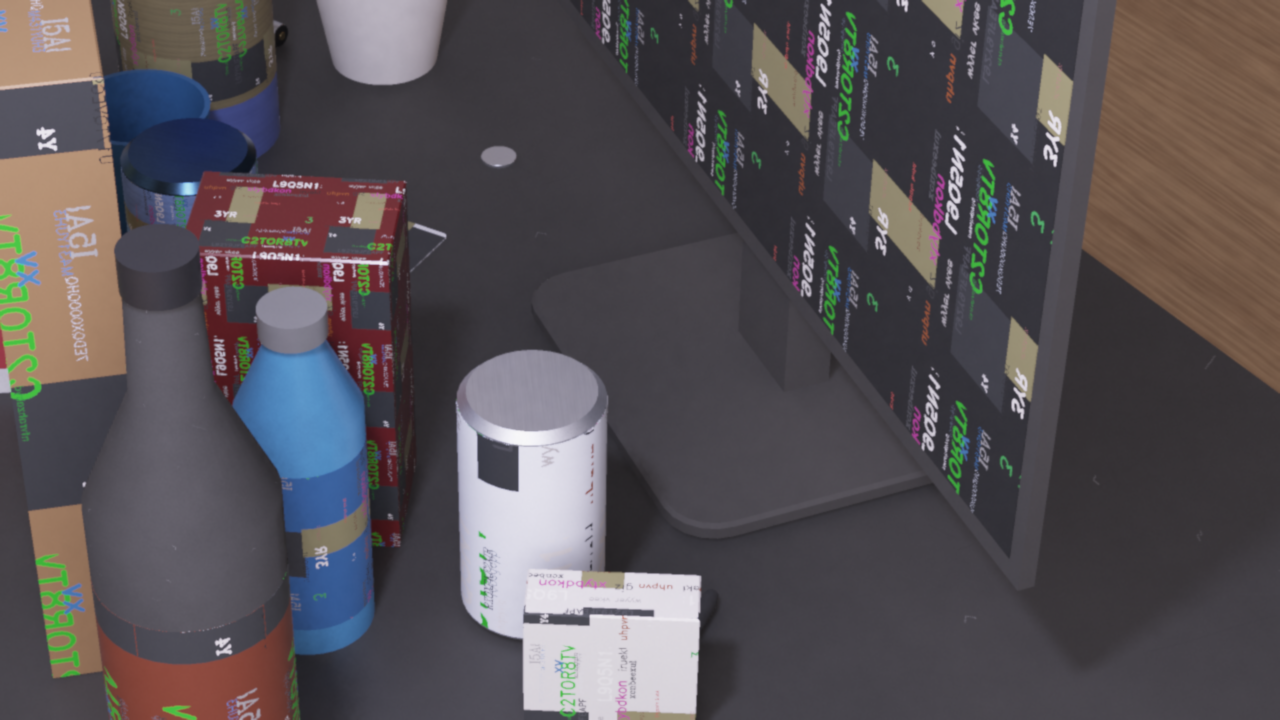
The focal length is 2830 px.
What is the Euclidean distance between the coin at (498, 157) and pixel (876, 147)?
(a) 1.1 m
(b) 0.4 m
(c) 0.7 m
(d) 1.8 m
(b)
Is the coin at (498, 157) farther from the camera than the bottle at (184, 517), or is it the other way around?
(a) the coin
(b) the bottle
(a)
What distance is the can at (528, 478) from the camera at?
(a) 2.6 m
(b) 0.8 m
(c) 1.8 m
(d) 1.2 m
(d)
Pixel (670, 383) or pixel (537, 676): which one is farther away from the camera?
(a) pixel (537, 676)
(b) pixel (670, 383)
(b)
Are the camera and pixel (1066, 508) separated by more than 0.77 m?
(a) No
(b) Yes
(b)
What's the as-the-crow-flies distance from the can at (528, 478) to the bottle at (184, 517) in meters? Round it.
0.2 m
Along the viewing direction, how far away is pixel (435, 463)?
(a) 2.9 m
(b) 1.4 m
(b)
